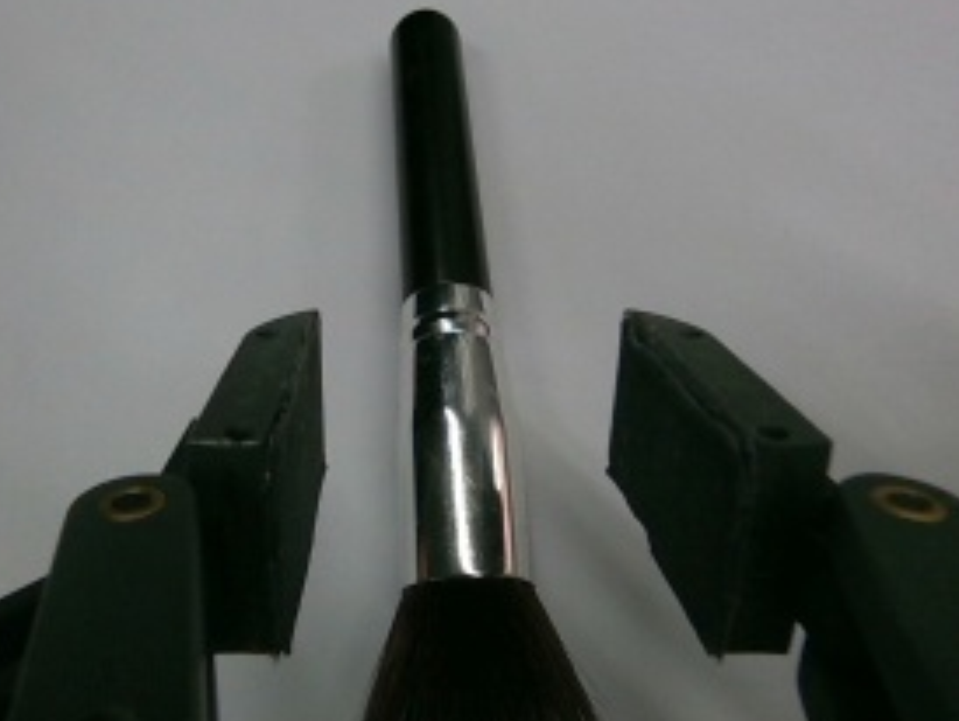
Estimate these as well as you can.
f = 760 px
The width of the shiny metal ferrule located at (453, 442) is 1.6 centimeters.
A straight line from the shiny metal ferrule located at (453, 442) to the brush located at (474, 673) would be 3.4 centimeters long.
